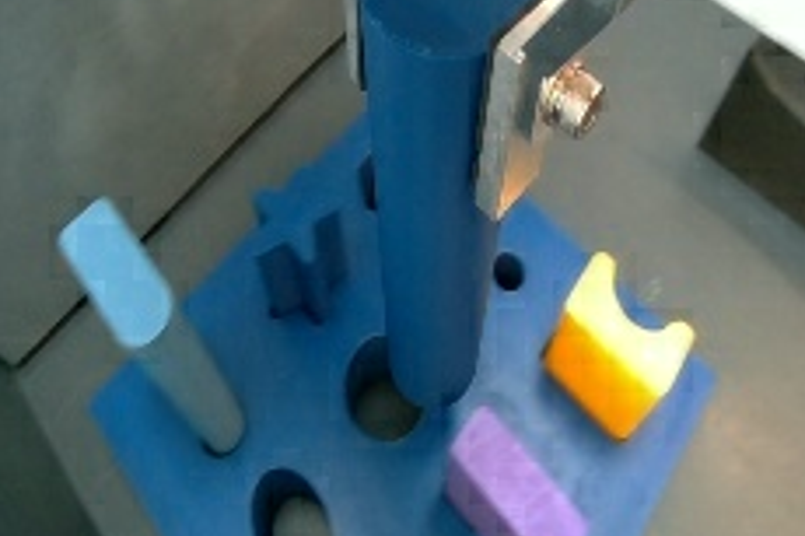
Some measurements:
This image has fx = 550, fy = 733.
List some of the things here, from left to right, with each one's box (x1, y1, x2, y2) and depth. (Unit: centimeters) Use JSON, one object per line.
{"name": "blue cross-shaped block", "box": [252, 126, 371, 322], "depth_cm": 25.4}
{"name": "yellow curved block", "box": [542, 252, 693, 438], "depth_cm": 23.5}

